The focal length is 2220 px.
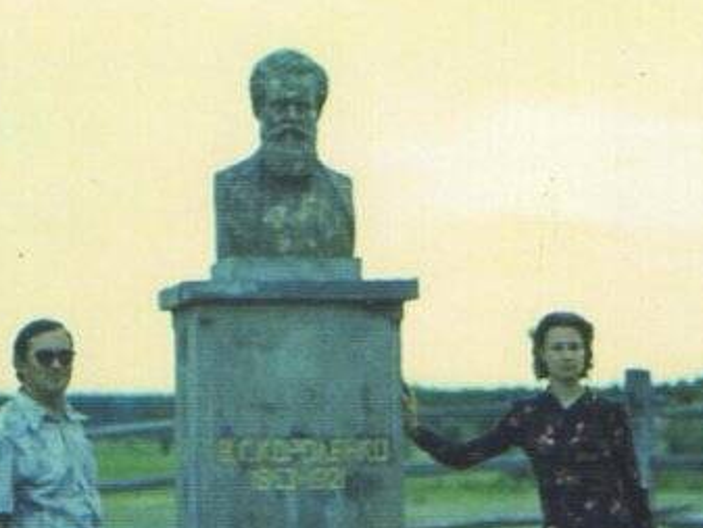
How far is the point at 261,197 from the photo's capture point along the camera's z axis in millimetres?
7237

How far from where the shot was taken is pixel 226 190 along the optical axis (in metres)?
7.25

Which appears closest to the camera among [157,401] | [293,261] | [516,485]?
[293,261]

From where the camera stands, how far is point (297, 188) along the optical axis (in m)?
7.26

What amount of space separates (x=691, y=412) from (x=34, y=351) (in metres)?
9.57

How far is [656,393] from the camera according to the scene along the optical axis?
15194 mm

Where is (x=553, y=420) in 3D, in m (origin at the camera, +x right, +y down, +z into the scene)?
(0.66, 0.51, 7.19)

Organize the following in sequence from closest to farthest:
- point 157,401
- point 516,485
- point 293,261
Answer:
point 293,261
point 157,401
point 516,485

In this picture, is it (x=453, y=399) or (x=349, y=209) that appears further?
(x=453, y=399)

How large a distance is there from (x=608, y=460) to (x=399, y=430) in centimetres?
68

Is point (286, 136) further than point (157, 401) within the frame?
No

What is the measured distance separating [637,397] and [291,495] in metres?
8.31

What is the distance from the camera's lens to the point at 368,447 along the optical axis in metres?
7.10

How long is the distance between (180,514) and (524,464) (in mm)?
9699

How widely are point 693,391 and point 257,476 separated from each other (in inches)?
498

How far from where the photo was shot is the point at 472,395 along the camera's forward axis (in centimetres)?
2000

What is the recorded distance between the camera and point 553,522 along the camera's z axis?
23.6ft

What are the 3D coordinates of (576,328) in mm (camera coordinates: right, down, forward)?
(733, 210, 7209)

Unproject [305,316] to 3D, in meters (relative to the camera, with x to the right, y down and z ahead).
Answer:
(-0.15, 0.17, 7.09)

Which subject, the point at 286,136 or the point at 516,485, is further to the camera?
the point at 516,485

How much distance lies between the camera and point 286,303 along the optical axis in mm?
7064

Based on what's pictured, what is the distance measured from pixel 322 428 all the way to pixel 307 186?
81 cm

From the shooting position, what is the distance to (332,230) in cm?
727
